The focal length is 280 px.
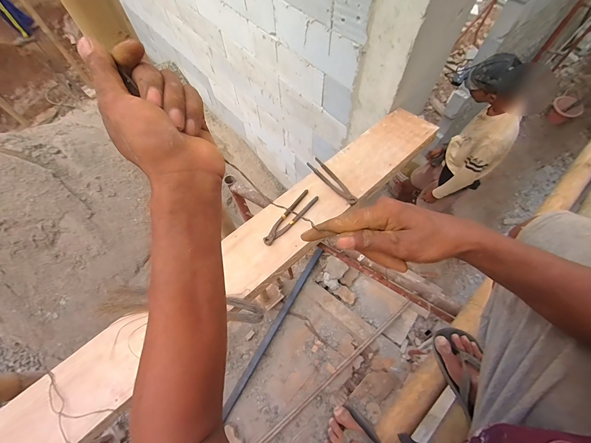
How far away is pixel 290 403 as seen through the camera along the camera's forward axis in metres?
2.379

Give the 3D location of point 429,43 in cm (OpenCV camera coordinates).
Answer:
(45.6, -60.6, 93.9)

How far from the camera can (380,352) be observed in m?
2.447

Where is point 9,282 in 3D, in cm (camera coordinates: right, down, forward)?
(-210.6, 44.8, 202.9)

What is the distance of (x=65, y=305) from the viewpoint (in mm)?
2099

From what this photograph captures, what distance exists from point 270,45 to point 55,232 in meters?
1.989

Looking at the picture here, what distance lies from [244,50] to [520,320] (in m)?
2.084

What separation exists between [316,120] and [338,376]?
215.2cm

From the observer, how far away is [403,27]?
0.873 meters

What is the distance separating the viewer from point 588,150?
3.477 feet

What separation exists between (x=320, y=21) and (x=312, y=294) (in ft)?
7.149

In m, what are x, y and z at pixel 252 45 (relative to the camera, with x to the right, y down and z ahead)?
(-0.274, -1.128, 1.767)

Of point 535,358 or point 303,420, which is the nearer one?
point 535,358

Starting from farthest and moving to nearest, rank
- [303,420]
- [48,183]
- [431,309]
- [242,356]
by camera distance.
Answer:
[242,356] > [303,420] > [48,183] > [431,309]

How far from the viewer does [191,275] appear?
0.776 ft

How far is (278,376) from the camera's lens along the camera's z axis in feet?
8.046

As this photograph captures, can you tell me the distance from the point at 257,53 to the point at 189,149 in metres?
1.858

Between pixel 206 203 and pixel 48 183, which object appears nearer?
pixel 206 203

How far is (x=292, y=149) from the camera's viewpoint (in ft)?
7.484

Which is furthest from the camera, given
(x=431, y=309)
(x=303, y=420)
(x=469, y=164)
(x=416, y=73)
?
(x=303, y=420)

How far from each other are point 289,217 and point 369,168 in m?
0.363

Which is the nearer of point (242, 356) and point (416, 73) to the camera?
point (416, 73)

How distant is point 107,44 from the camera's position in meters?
0.387
